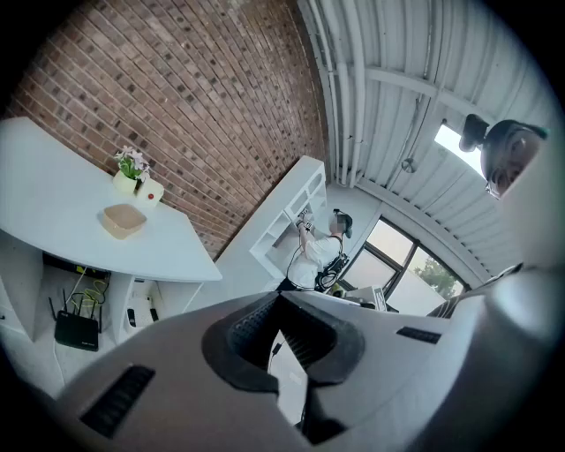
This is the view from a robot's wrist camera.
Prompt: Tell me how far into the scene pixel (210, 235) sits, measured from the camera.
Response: around 107.2 centimetres

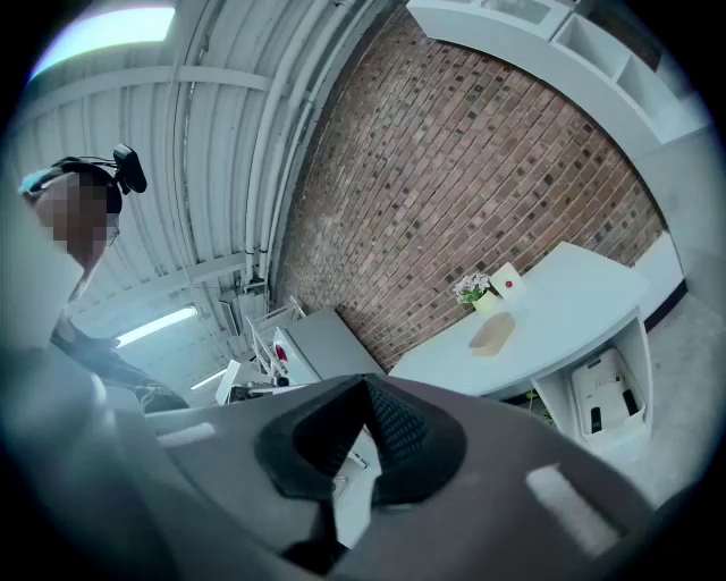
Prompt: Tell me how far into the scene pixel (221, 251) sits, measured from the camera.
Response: around 168.7 centimetres

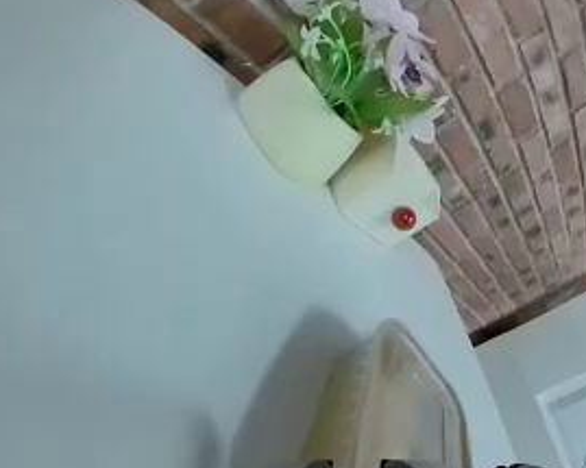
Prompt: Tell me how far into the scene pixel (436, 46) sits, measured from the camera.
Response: around 37.6 centimetres

